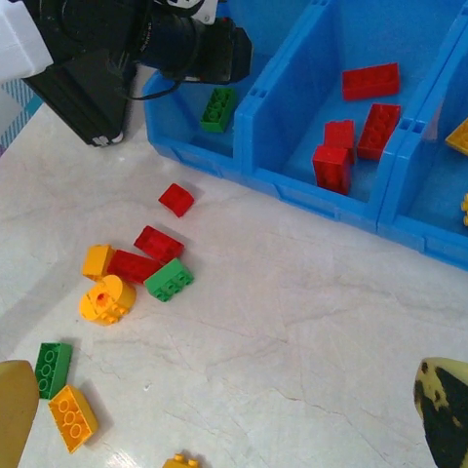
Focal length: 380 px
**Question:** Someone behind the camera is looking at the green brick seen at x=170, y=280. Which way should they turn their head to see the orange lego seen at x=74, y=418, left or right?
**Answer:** Left.

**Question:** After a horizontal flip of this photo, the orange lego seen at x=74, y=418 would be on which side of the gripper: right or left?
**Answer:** Right.

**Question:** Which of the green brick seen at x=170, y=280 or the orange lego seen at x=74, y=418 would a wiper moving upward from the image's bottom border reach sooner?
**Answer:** The orange lego.

